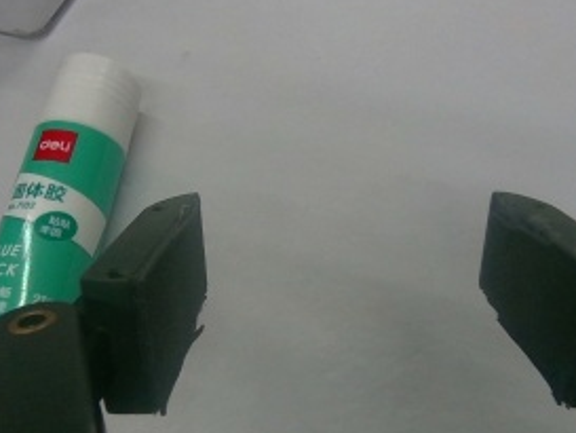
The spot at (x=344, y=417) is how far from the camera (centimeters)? The camera is 11.4 centimeters from the spot at (x=344, y=417).
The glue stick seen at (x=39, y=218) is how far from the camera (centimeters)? The camera is 11.8 centimeters from the glue stick seen at (x=39, y=218).
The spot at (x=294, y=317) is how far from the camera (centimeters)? The camera is 12.6 centimeters from the spot at (x=294, y=317).
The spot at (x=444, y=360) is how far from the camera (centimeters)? The camera is 11.9 centimeters from the spot at (x=444, y=360).
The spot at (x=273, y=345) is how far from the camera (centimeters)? The camera is 12.3 centimeters from the spot at (x=273, y=345).
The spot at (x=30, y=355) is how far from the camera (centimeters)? The camera is 6.0 centimeters from the spot at (x=30, y=355).
